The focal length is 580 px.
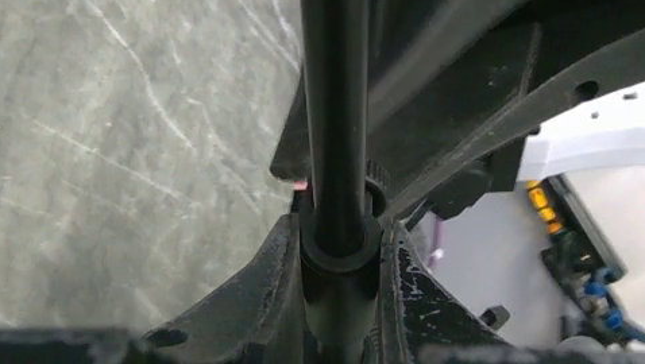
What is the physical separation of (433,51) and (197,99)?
0.847ft

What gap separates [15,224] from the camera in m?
0.262

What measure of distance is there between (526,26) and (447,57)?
4.4 centimetres

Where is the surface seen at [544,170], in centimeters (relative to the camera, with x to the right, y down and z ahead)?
(13.9, -0.7, 35.5)

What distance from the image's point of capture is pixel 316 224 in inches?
4.55

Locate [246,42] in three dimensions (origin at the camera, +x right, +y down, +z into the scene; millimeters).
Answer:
(-55, -103, 432)

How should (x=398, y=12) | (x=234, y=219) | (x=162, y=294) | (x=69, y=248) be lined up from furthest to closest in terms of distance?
(x=234, y=219), (x=162, y=294), (x=69, y=248), (x=398, y=12)

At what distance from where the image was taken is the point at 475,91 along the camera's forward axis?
0.165 metres

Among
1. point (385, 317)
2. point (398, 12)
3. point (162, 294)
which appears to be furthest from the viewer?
point (162, 294)

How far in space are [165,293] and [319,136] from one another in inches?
9.11

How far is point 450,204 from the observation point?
36.7 cm

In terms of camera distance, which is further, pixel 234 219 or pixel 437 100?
pixel 234 219

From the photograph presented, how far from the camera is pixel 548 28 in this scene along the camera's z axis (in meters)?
0.163

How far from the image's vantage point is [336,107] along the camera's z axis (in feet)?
0.300

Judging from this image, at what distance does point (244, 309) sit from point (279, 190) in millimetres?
311

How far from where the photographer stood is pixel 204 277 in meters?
0.328

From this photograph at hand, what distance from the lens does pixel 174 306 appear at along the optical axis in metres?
0.307

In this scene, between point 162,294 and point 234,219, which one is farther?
point 234,219

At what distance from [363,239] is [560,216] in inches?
28.15

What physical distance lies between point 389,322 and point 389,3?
87mm

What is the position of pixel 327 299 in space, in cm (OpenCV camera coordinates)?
(0.1, 1.8, 9.2)

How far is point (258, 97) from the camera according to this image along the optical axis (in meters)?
0.419

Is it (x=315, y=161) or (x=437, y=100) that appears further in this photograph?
(x=437, y=100)
